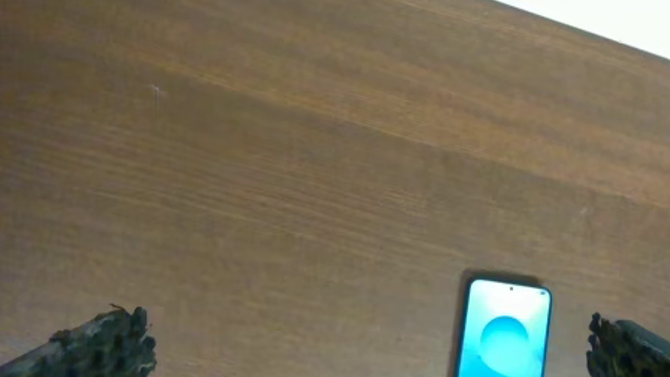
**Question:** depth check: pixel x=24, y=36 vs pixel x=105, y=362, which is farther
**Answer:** pixel x=24, y=36

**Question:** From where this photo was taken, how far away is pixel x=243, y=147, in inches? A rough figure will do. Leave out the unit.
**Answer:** 16

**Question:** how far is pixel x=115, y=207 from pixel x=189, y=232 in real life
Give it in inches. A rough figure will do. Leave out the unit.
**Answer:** 2

